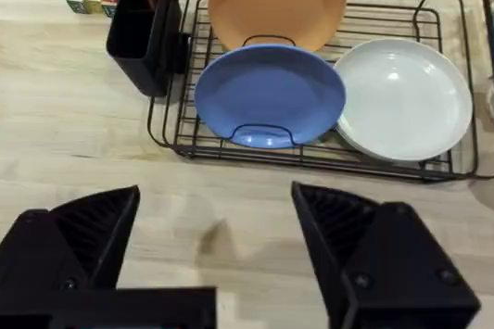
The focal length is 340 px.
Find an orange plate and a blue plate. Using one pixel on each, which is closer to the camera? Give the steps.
Orange plate: pixel (297, 18), depth ≈ 46.7 cm
Blue plate: pixel (269, 93), depth ≈ 41.1 cm
Compare the depths: 41.1 < 46.7
Closer: blue plate
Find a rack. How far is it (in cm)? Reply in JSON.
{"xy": [374, 21], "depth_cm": 53.5}
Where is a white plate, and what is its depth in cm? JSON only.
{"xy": [407, 114], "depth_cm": 45.4}
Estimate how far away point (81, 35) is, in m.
0.560
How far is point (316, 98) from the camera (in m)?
0.407
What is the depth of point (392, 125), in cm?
45.2
